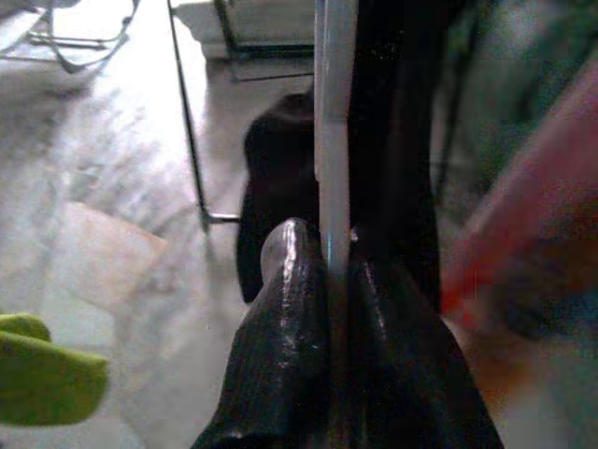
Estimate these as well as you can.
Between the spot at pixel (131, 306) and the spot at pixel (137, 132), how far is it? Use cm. Around 57.0 cm.
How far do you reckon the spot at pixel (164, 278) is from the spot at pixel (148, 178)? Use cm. Around 31.8 cm.
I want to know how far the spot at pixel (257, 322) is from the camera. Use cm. Around 6.2 cm.
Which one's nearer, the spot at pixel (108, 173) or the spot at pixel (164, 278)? The spot at pixel (164, 278).
